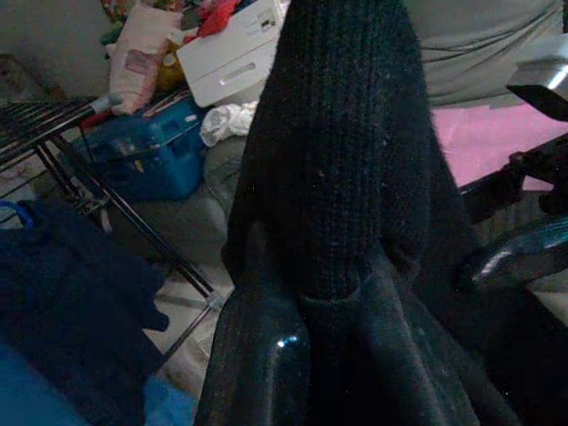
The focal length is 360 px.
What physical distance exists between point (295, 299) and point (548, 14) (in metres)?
1.287

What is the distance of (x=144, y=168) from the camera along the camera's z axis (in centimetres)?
111.8

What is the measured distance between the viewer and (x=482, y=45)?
1004 millimetres

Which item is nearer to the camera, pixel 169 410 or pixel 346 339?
pixel 346 339

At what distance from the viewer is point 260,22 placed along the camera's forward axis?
0.974 m

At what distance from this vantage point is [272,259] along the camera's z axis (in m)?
0.068

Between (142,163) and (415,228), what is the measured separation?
1.138m

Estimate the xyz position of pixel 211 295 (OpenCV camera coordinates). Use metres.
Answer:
(-0.261, 0.287, 1.242)

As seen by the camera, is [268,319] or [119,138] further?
[119,138]

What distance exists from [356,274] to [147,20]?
4.544 ft

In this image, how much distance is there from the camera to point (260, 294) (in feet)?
0.204

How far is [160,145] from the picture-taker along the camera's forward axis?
40.86 inches

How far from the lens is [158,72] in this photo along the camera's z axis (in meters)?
1.251

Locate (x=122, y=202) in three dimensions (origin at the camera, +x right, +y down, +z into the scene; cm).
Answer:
(-53.4, -3.4, 115.5)

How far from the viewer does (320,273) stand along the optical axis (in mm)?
60

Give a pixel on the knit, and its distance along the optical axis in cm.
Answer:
(338,178), 5.8 cm

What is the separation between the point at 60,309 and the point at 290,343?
0.666 metres

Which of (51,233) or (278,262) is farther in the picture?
(51,233)
